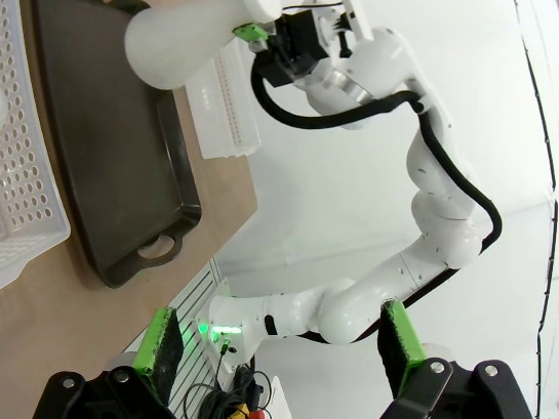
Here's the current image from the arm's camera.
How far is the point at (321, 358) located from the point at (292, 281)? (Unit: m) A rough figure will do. Approximately 0.5 meters.
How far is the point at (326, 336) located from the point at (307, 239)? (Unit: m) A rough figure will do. Approximately 1.1 meters.
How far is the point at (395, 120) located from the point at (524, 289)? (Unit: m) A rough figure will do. Approximately 1.2 meters.
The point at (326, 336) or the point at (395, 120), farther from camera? Farther: the point at (395, 120)
